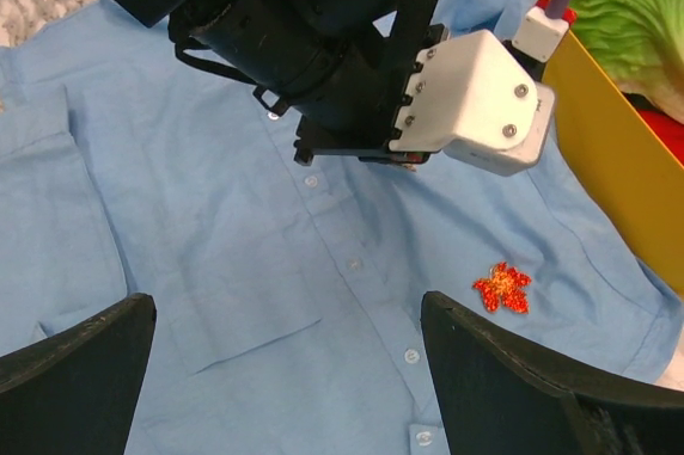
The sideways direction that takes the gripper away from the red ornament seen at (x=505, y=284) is left.
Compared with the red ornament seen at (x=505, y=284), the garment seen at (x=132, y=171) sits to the left in the photo.
